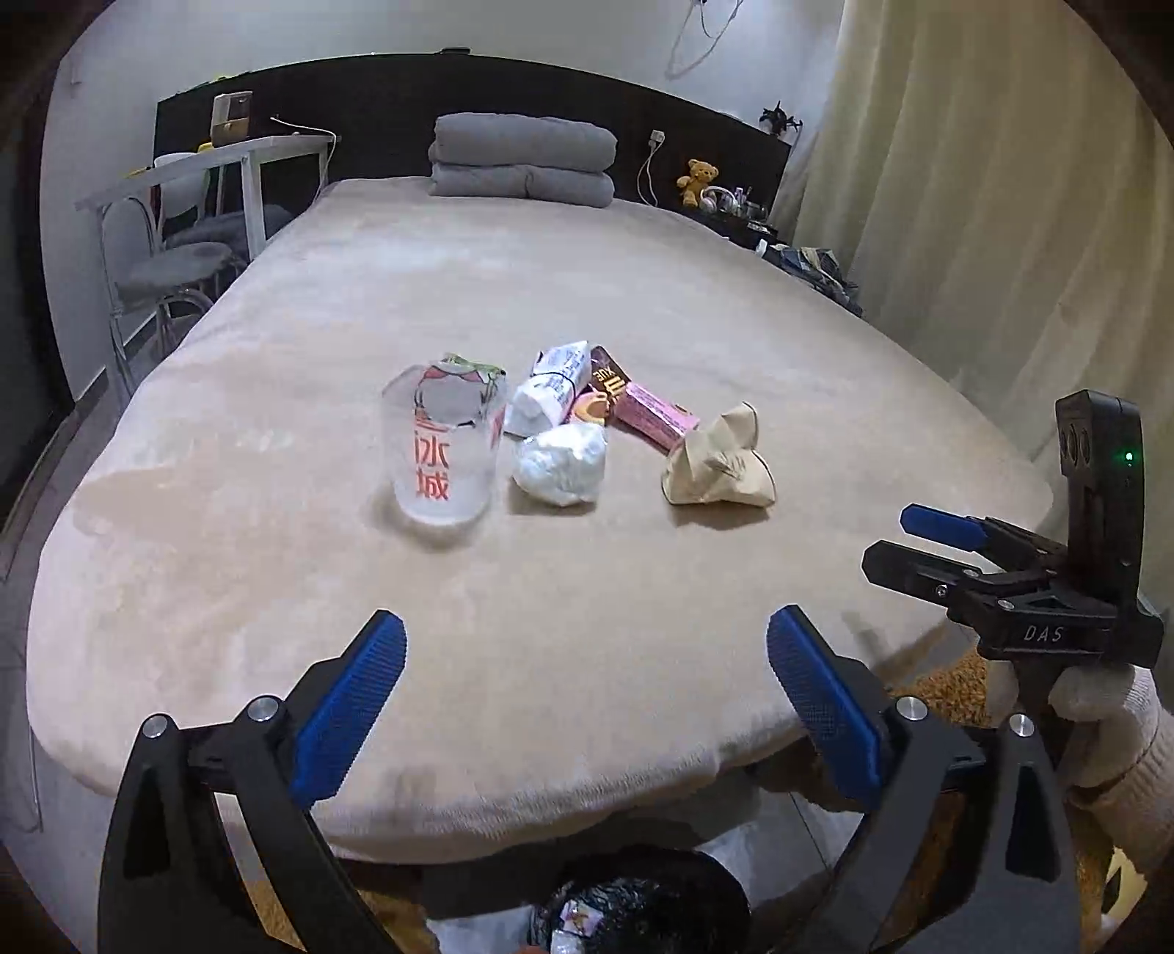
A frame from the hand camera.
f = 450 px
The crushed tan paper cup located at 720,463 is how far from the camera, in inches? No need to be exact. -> around 11 in
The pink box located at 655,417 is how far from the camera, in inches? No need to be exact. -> around 14 in
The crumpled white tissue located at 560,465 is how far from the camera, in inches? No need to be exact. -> around 10 in
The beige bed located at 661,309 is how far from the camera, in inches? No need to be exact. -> around 23 in
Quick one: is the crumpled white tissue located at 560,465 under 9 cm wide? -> yep
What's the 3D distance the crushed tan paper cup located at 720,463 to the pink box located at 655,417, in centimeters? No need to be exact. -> around 8 cm
